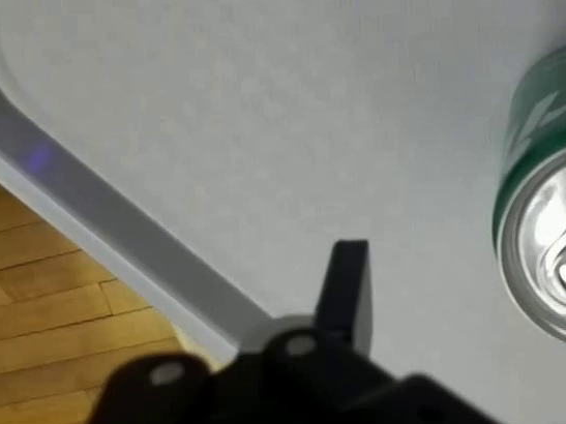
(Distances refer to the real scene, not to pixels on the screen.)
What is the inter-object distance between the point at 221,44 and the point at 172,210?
7.1 cm

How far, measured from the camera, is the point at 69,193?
31.1 cm

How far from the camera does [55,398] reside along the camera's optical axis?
1381mm

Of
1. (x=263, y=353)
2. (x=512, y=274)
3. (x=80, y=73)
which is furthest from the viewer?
(x=80, y=73)

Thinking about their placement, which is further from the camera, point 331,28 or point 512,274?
point 331,28

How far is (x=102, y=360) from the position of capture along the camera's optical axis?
132.1 cm

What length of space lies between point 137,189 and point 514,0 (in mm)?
163

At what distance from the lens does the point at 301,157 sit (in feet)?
0.938

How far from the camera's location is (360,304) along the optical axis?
0.439 feet

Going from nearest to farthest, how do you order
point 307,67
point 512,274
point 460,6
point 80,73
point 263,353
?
point 263,353 < point 512,274 < point 460,6 < point 307,67 < point 80,73

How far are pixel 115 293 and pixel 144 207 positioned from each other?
0.979m

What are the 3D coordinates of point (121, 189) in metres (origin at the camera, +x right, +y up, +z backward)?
(-0.062, 0.009, -0.315)

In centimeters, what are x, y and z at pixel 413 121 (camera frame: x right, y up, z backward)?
(4.7, 3.3, -26.7)

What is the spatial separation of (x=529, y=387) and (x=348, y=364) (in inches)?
8.25

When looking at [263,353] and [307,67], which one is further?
[307,67]

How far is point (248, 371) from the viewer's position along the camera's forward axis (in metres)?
0.117

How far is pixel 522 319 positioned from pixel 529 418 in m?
0.046

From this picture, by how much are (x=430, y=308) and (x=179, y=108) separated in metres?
0.123

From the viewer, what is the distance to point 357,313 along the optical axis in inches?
5.04

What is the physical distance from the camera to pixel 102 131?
308mm

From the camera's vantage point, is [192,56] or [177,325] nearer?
[192,56]

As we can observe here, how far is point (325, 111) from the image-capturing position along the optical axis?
0.276 m

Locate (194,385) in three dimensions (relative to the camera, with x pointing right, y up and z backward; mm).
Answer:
(-12, -24, -110)
